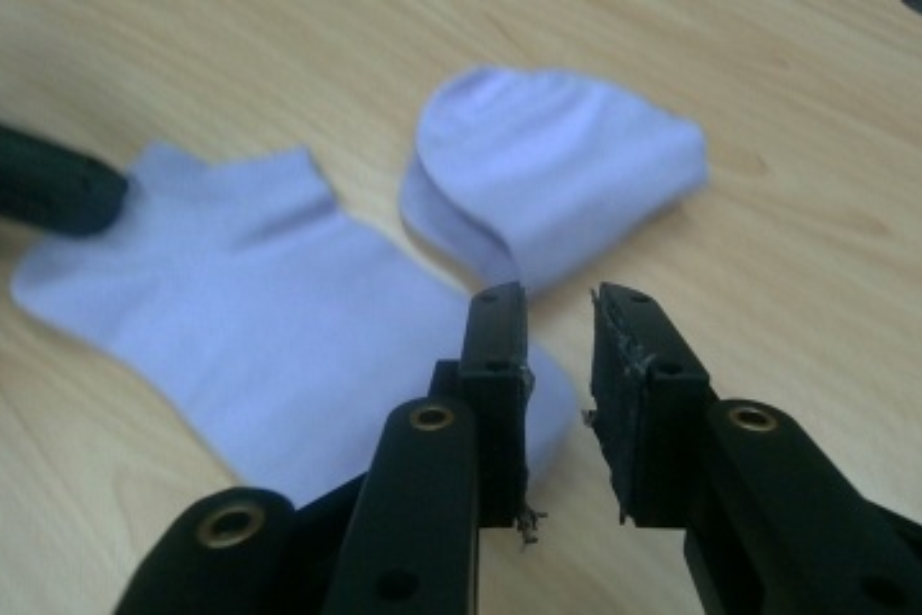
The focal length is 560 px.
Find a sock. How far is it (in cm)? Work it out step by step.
Position in the image: (275, 316)
Endpoints: (167, 398), (331, 197)
Size in the image = sqrt((331 - 167)^2 + (398 - 197)^2) = 259 px
Actual size ≈ 8.1 cm
Distance = focal length * actual size / size in the image = 560 * 8.1 / 259 = 17.5 cm
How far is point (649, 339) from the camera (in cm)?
8.2
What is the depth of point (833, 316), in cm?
19.2
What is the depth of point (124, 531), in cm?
14.9
